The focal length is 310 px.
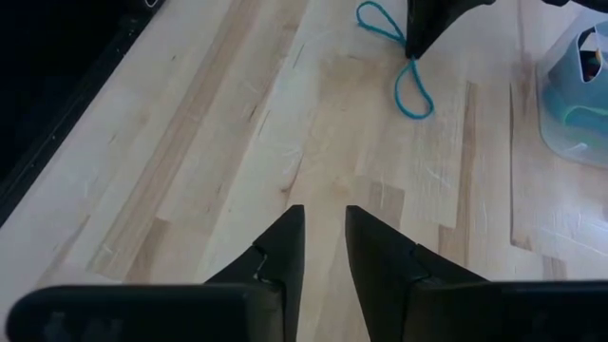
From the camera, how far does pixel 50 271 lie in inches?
8.10

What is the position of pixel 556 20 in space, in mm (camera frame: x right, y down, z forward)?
(294, -174, 353)

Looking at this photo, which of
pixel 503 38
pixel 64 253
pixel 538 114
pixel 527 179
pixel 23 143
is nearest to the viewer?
pixel 64 253

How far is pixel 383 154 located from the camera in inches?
10.33

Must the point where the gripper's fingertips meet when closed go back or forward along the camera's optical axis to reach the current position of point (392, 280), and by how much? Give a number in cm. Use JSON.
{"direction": "back", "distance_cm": 4.0}

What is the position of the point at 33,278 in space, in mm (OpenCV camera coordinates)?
(-178, 72, 203)

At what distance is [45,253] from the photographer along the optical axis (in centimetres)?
21.0

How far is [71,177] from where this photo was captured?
233 mm

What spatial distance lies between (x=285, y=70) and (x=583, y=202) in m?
0.284

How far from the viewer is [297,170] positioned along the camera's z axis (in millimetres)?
250

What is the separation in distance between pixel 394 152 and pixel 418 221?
0.061 metres

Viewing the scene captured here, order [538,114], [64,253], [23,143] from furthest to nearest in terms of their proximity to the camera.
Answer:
[538,114] → [23,143] → [64,253]

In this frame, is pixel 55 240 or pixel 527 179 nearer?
pixel 55 240

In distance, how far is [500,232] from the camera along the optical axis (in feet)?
0.794

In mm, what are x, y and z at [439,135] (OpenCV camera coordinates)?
(123, -32, 275)

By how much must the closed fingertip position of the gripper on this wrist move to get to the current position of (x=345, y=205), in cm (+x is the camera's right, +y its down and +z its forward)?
(2.4, 0.9, 13.2)

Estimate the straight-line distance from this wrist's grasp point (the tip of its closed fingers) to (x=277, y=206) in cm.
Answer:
13.1

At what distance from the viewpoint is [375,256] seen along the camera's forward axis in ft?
0.257

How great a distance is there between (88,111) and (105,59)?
0.057 m

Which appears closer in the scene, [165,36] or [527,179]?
[527,179]

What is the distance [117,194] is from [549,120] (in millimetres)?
385

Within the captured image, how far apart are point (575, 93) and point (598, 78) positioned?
2.6 cm

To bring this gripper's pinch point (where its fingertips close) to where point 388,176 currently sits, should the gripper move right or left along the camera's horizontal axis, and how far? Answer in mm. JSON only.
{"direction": "right", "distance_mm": 61}

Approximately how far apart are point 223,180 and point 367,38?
0.680 ft

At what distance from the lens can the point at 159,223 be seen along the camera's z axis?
22.4cm

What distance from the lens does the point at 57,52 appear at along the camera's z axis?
0.278m
